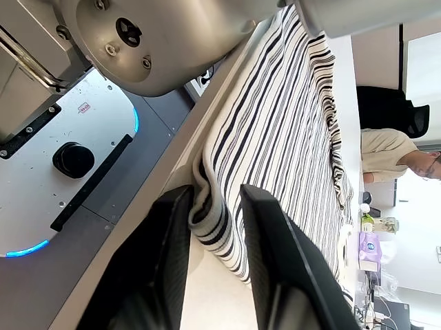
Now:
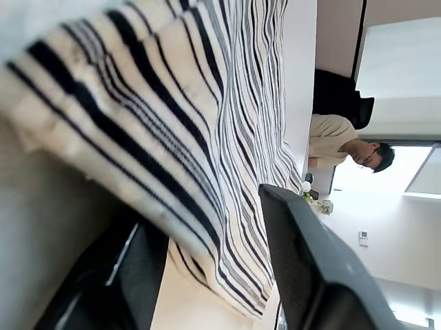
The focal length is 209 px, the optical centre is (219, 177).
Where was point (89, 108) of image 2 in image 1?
moved
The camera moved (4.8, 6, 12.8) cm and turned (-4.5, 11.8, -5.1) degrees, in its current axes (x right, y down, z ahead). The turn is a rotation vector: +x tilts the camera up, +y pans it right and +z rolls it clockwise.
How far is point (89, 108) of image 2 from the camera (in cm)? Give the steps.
Same point in image 1: it moved, so can't triangulate
Estimated depth ≈ 5.8 cm
